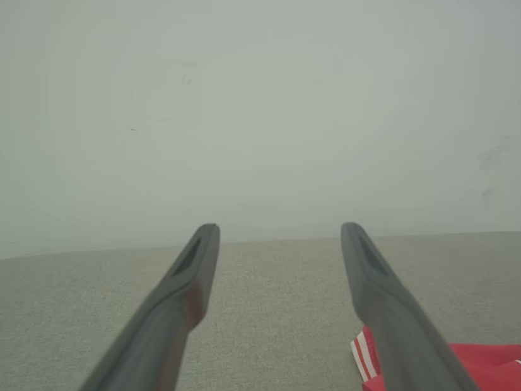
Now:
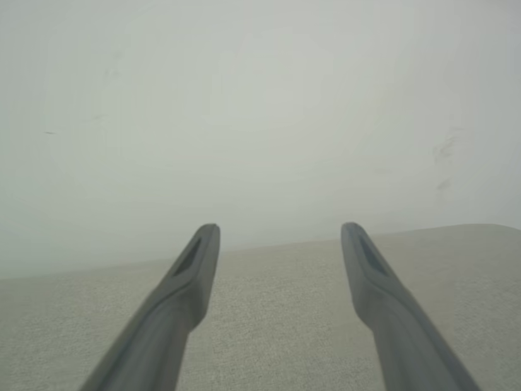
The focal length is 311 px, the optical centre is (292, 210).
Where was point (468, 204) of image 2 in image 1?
[514, 213]
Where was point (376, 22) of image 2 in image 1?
[427, 32]
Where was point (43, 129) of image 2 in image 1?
[128, 125]
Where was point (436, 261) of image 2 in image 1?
[475, 260]
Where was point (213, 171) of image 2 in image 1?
[267, 168]
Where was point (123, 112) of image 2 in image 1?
[194, 113]
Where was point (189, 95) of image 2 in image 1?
[251, 99]
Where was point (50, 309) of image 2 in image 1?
[136, 273]
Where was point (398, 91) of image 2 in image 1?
[445, 98]
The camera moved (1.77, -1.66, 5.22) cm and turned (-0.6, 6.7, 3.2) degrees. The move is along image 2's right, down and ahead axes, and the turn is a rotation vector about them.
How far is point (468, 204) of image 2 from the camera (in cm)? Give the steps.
In image 1: (514, 213)
Lens distortion: small
Without the rotation = (514, 213) rotated by (0.6, -6.7, -3.2) degrees = (463, 199)
Shift in x = 463 - 468 = -5 px, too small to triangulate
Depth by eye ~ 89.1 cm
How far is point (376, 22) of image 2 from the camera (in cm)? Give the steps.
In image 1: (427, 32)
Lens distortion: small
Without the rotation = (427, 32) rotated by (0.6, -6.7, -3.2) degrees = (377, 29)
Shift in y = 29 - 22 = 7 px, too small to triangulate
Depth by eye ~ 60.3 cm
